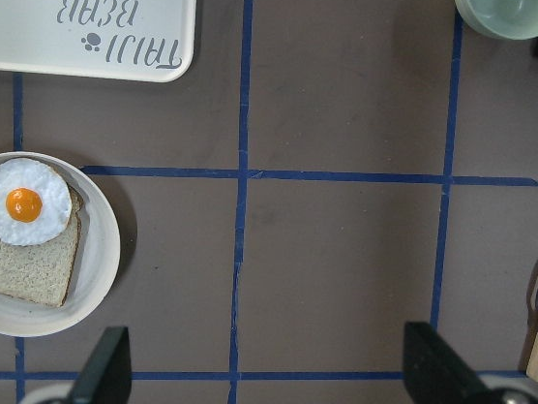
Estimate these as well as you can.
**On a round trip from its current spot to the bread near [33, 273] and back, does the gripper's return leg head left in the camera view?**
no

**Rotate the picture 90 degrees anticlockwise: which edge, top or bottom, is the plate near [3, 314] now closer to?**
bottom

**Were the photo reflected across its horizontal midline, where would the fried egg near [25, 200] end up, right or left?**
left

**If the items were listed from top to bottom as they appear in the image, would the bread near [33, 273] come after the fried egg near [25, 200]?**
yes

